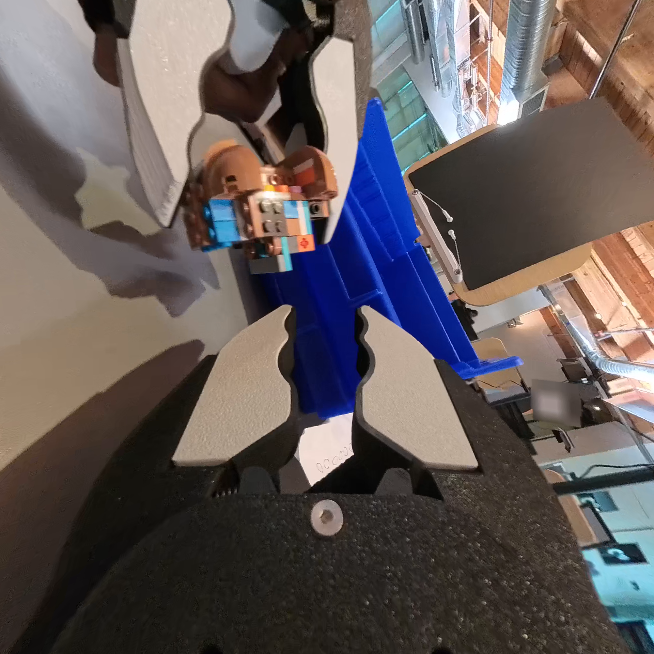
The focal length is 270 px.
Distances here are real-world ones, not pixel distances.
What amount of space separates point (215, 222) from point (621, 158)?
31.17 inches

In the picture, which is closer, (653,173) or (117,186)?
(117,186)

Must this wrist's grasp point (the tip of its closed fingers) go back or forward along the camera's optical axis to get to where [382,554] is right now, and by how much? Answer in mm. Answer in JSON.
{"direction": "back", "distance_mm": 99}

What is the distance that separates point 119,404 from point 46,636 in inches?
3.77

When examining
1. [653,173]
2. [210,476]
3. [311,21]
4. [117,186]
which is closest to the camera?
[210,476]

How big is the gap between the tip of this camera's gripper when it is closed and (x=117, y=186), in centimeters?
15.1

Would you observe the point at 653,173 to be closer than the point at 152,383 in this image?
No

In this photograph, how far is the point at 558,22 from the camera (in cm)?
329.6

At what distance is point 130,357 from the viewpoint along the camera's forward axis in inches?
5.22

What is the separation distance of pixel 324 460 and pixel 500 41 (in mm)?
6489

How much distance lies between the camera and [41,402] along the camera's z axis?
10.1 cm

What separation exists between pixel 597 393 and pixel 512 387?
525mm

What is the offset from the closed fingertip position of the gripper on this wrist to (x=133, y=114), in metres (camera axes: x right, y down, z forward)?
(-0.066, -0.064, -0.050)

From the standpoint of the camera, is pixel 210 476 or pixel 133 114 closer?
pixel 210 476

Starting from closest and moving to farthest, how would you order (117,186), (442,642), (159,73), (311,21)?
(442,642) → (159,73) → (311,21) → (117,186)

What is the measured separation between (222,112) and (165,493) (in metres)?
0.196

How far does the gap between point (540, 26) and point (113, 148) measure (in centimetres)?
435.6

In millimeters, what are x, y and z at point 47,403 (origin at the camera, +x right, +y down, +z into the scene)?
(-104, 28, 102)

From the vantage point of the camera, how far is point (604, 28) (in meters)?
2.585

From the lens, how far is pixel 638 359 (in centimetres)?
480.8

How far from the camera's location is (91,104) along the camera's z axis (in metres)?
0.178

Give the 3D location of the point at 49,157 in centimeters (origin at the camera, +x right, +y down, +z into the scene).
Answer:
(-14.3, -8.7, 14.1)

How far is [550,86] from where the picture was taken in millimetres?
3804

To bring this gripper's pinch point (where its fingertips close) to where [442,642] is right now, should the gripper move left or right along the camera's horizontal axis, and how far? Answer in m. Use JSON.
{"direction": "right", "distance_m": 0.016}

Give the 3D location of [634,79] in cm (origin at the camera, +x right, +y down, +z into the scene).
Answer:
(277.6, -223.7, 248.0)

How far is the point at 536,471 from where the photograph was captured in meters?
0.062

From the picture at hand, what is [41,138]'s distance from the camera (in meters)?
0.142
